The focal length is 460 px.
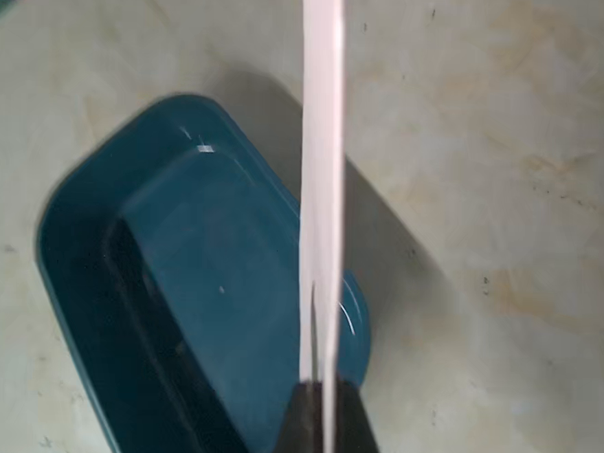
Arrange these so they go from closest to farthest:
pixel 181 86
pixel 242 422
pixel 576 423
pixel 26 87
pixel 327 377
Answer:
pixel 327 377, pixel 576 423, pixel 242 422, pixel 181 86, pixel 26 87

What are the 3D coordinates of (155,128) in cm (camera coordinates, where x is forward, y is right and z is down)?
(36.3, -11.6, -7.5)

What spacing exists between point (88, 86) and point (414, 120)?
0.330m

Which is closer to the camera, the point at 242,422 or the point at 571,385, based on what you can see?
the point at 571,385

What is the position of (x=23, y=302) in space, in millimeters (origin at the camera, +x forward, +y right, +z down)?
(412, -236, 56)

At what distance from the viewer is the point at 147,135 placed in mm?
365

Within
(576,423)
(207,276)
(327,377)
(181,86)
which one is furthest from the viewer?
(181,86)

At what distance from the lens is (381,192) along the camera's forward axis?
361mm

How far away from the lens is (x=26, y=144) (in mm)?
460

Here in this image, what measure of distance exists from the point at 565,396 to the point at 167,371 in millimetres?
268

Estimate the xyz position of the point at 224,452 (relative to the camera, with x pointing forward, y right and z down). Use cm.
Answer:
(33.9, -5.1, 13.7)

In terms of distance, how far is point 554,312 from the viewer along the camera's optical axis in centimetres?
31.4

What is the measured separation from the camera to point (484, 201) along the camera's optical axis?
1.119ft

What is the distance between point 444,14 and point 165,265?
1.026 feet

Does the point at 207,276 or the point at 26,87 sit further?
the point at 26,87

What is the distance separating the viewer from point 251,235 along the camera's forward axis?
37.5 centimetres

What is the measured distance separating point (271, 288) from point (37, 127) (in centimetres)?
29.9

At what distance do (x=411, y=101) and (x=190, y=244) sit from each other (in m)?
0.213

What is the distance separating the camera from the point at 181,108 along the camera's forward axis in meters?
0.355

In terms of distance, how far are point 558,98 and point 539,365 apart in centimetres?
18.4

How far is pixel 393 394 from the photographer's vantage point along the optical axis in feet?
1.070

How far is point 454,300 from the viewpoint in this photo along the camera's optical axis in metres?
0.331

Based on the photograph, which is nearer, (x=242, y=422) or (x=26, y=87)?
(x=242, y=422)
